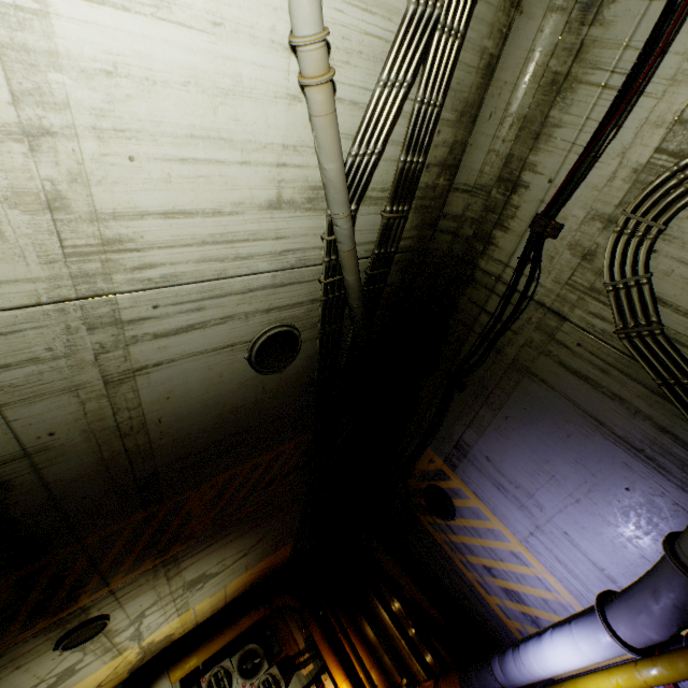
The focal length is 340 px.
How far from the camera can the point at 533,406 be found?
541 centimetres

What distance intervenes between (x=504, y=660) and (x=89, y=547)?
6.83 meters

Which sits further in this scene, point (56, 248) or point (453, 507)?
point (453, 507)

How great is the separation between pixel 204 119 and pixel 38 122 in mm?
1080

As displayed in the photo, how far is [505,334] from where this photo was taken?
18.0 ft

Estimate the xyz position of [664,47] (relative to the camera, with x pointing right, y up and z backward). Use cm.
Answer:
(319, 294, -342)

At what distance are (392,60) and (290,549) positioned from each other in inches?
502

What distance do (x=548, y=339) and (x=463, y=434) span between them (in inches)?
101

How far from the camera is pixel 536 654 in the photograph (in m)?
5.07

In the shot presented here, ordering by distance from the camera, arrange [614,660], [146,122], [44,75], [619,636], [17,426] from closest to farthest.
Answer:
[44,75]
[146,122]
[17,426]
[619,636]
[614,660]

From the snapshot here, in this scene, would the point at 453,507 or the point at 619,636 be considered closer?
the point at 619,636

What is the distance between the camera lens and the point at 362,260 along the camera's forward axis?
4.93 metres

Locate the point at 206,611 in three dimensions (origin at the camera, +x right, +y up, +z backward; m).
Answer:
(-4.02, -7.83, -10.08)

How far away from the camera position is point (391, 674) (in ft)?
32.5

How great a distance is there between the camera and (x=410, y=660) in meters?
10.5

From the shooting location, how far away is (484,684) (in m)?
6.13

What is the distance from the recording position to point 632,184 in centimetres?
385

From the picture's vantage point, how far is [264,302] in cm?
430

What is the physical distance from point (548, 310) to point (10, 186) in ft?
19.0

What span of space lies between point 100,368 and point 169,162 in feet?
7.05

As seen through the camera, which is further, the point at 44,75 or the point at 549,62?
the point at 549,62

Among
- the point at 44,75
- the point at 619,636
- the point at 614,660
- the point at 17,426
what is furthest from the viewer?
the point at 614,660

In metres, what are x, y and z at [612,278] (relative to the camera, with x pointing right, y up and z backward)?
(3.25, 0.79, -4.16)
